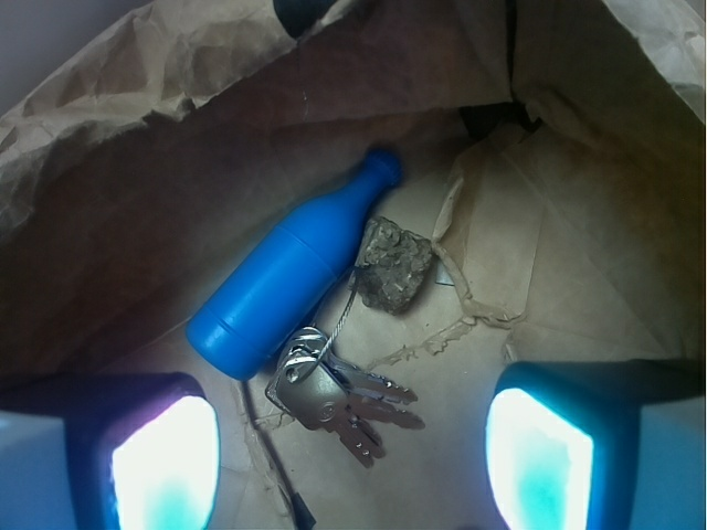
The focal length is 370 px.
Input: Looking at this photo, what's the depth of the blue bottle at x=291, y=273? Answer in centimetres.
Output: About 13.6 centimeters.
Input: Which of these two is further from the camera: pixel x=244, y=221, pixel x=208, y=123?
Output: Pixel x=244, y=221.
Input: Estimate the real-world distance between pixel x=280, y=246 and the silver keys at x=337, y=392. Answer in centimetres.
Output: About 6.1 centimeters.
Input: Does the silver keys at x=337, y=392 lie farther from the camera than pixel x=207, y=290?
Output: No.
